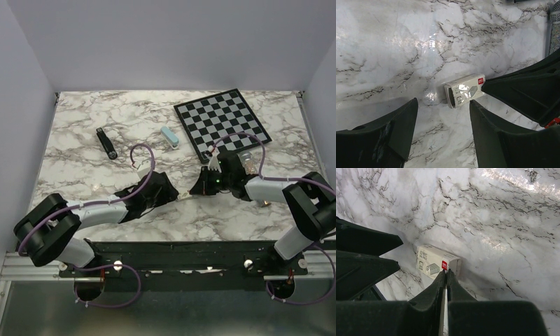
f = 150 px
For the small cream box at (434, 263) and the surface at (507, 232), whose distance to the camera is larger? Return JSON. -> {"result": "small cream box at (434, 263)"}
The surface at (535, 259) closer than 2.8 inches to the lens? Return JSON. -> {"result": false}
If I'm looking through this camera, how far away is the surface at (534, 256)? [inches] Return JSON. -> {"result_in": 4.4}
If you measured from the camera, would the surface at (487, 279) or the surface at (510, 187) be closer? Return JSON. -> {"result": "surface at (510, 187)"}
Pick the farther one: the surface at (438, 290) or the surface at (373, 282). Return JSON. -> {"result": "surface at (373, 282)"}
